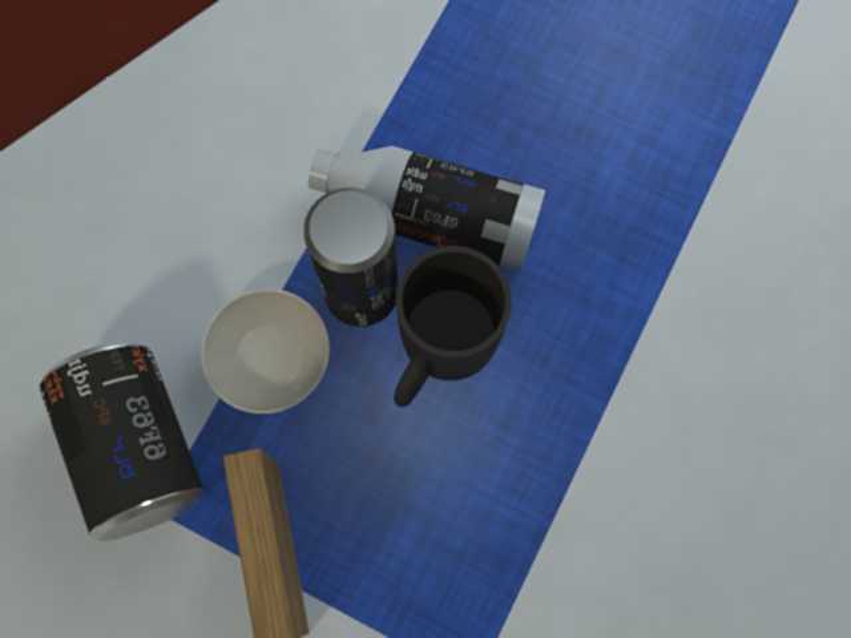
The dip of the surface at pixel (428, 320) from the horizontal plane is 0°.
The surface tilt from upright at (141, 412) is 51°.
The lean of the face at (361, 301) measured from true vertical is 0°.
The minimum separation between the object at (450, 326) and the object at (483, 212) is 1.5 cm.
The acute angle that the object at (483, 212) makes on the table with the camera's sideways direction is 17°.
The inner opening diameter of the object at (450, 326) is 6.4 cm.
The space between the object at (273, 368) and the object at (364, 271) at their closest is 0.9 cm.
